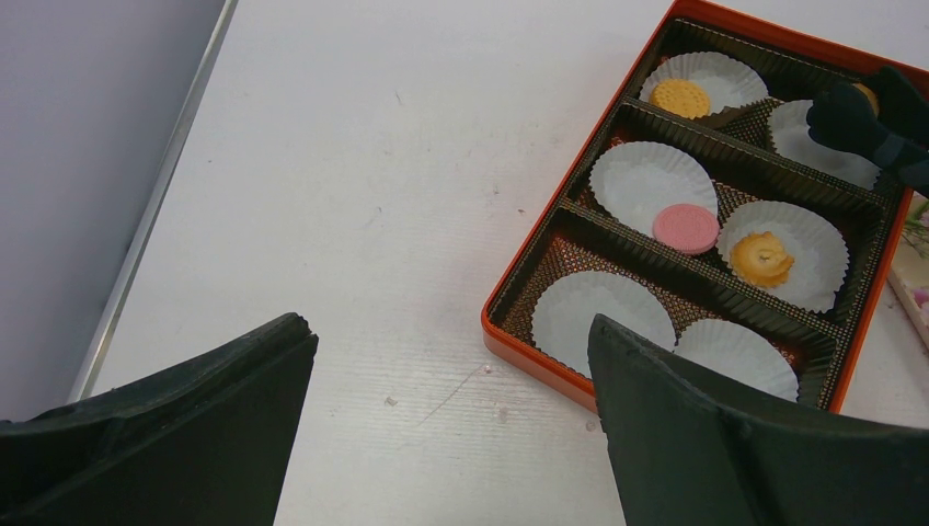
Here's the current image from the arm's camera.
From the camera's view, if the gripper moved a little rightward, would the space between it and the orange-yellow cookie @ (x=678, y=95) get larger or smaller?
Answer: smaller
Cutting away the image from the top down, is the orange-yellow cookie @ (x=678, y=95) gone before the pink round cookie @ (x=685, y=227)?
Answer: yes
